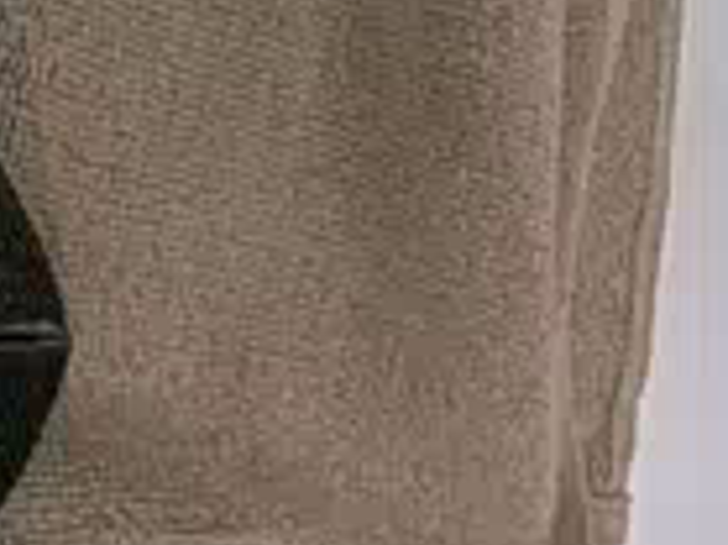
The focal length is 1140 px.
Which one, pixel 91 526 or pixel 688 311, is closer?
pixel 91 526

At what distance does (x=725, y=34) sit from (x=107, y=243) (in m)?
0.181

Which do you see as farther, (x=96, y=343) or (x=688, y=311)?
(x=688, y=311)

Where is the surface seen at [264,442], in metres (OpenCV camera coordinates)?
(-0.020, 0.035, 0.236)

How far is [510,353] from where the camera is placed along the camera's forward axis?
24.5 centimetres

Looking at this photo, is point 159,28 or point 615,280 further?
point 615,280

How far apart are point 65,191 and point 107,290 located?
2.0cm

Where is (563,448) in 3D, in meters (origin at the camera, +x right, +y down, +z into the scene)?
(0.047, 0.041, 0.264)

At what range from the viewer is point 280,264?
23.5 centimetres

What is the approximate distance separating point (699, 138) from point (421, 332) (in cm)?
11.0

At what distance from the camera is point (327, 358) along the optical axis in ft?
0.789

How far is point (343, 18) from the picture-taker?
0.769ft

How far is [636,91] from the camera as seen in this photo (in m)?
0.282

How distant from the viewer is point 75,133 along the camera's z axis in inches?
8.36

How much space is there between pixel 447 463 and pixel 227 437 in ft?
0.164

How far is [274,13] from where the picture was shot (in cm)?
22.8

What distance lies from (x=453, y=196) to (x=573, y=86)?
0.154 ft

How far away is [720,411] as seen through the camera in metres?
0.321

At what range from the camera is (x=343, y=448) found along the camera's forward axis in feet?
0.798

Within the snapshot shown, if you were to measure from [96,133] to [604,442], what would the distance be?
0.498 ft

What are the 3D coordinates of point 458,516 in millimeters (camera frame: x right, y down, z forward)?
(21, 55, 252)
